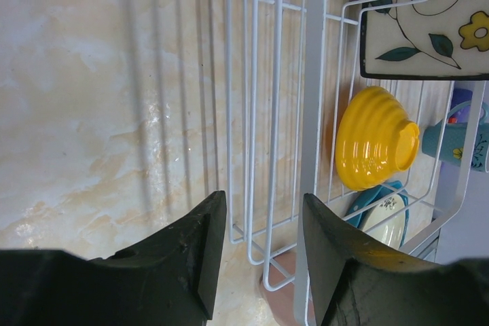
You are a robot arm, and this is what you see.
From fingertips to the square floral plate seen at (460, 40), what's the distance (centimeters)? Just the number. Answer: 24.5
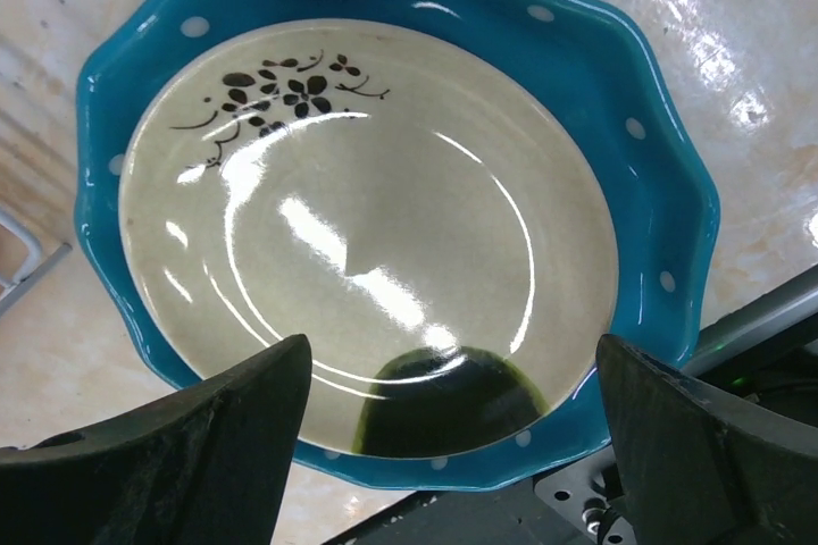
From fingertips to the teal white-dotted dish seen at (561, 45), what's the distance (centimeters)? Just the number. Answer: 8.7
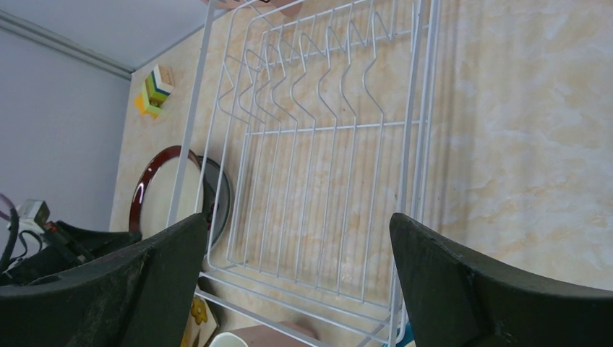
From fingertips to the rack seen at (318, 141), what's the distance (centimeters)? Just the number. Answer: 28.5
